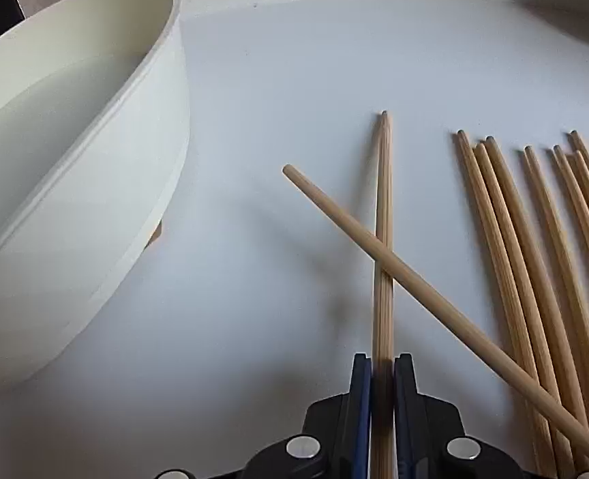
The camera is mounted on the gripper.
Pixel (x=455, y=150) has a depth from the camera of 0.20 meters.
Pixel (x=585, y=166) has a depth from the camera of 0.18 meters.
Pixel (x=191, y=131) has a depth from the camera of 0.25 meters.
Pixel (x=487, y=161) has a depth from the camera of 0.19 meters.
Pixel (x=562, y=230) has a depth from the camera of 0.16 meters.
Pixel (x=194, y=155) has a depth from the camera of 0.23 meters.
